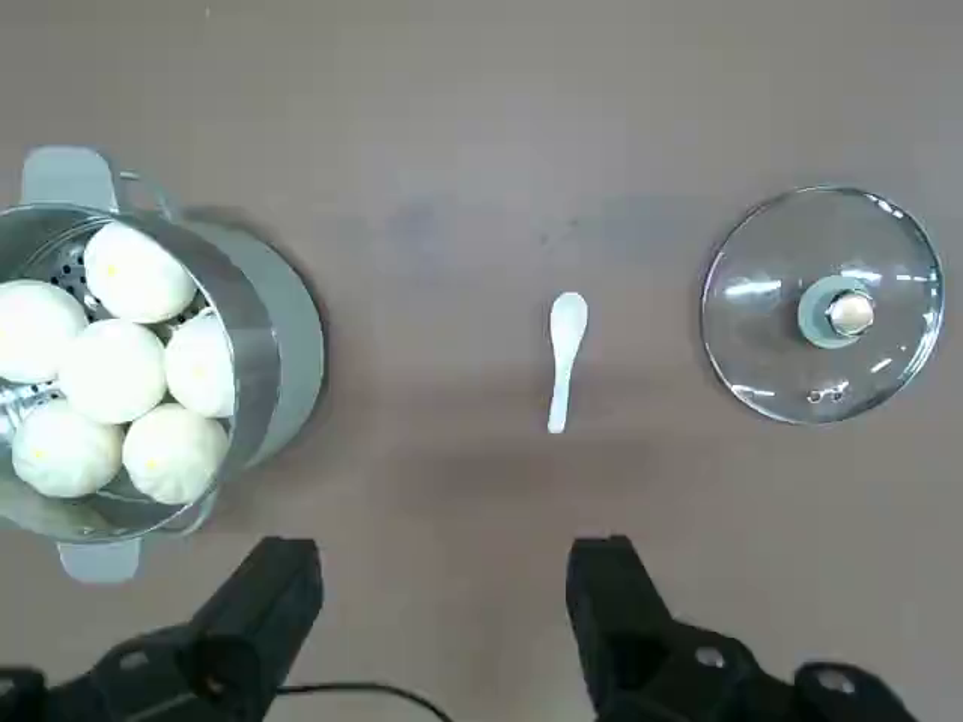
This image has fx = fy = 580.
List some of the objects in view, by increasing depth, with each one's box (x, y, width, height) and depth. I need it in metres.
white steamed bun: [84, 221, 113, 102], 0.415 m
white steamed bun: [166, 313, 69, 105], 0.421 m
white steamed bun: [59, 319, 107, 105], 0.428 m
white steamed bun: [0, 280, 87, 104], 0.429 m
white steamed bun: [122, 403, 107, 102], 0.434 m
white steamed bun: [12, 400, 110, 98], 0.435 m
glass pot lid: [701, 187, 242, 237], 0.538 m
white plastic spoon: [548, 292, 40, 141], 0.584 m

